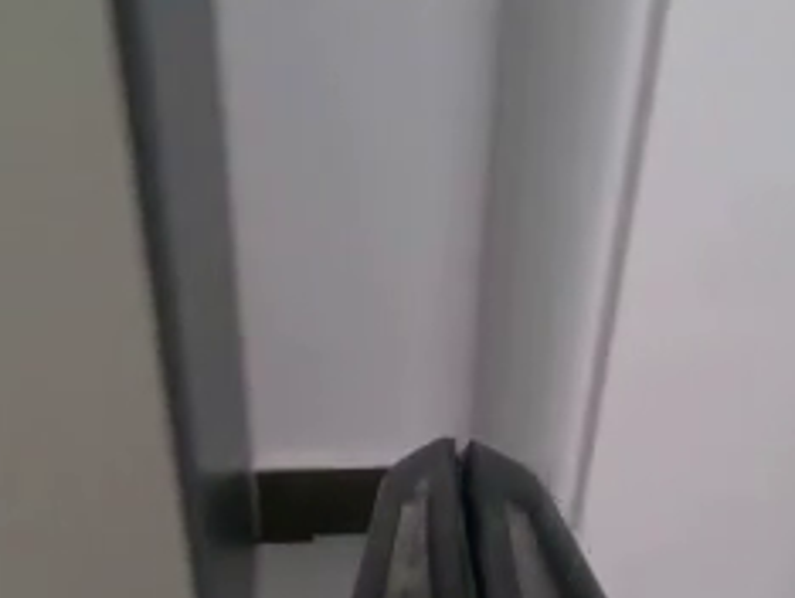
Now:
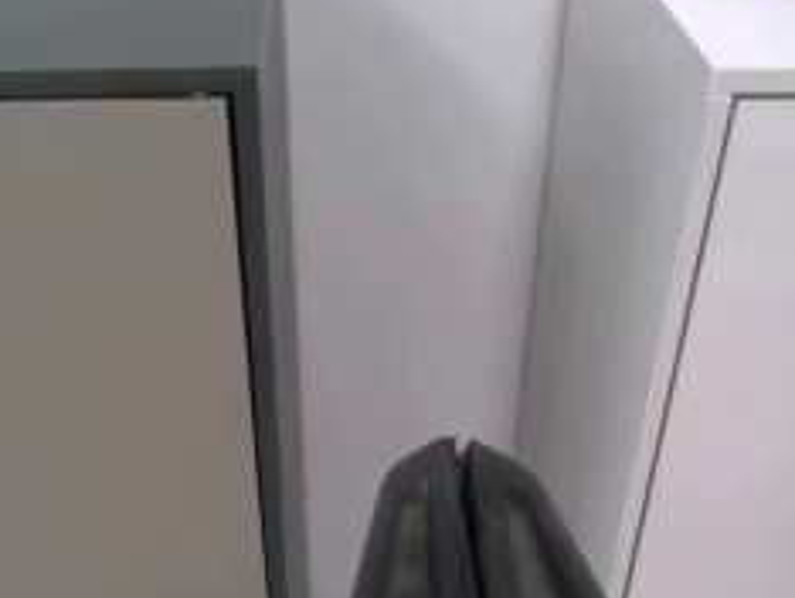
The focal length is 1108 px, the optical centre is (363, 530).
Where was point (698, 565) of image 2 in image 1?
[741, 6]
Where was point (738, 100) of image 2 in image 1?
out of view
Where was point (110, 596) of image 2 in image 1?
out of view
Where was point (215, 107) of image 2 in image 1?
out of view
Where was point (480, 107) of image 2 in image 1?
out of view
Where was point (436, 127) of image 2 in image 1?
out of view
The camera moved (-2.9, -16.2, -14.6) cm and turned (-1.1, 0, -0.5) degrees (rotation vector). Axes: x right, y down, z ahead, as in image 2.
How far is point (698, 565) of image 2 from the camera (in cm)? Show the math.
In image 1: (741, 6)
Lens distortion: too large to triangulate
Estimated depth: about 44.2 cm
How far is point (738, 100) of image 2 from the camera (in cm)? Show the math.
In image 1: out of view, so can't triangulate
Estimated depth: about 31.5 cm
